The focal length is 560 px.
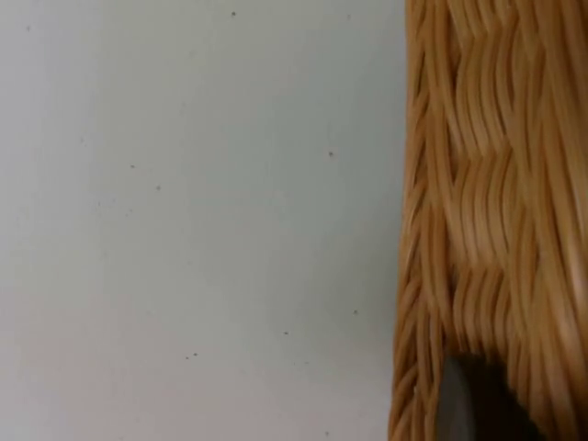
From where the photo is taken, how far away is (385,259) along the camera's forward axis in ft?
0.636

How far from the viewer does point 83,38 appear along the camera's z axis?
0.162 metres

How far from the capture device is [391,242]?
0.635ft

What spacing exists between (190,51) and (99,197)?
0.172 feet

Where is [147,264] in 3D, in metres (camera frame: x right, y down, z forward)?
(-0.046, 0.010, 0.172)

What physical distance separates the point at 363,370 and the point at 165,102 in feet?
0.363

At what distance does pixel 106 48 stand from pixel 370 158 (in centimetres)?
8.8

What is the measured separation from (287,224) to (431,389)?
71mm

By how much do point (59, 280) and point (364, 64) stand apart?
11.5 centimetres

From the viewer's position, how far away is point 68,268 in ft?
0.536

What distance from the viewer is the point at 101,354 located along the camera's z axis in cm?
16.8

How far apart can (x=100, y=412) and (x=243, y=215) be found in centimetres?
7.3

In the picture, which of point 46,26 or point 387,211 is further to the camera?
point 387,211

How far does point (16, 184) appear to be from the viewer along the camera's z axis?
15.7 centimetres

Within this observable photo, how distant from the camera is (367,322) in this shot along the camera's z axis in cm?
19.5

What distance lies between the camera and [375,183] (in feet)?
0.621

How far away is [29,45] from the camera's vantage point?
0.156 meters

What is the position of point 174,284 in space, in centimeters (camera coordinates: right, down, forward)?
(-3.9, 1.7, 17.6)

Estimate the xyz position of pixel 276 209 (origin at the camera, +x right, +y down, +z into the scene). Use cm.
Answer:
(-0.7, -0.7, 18.6)
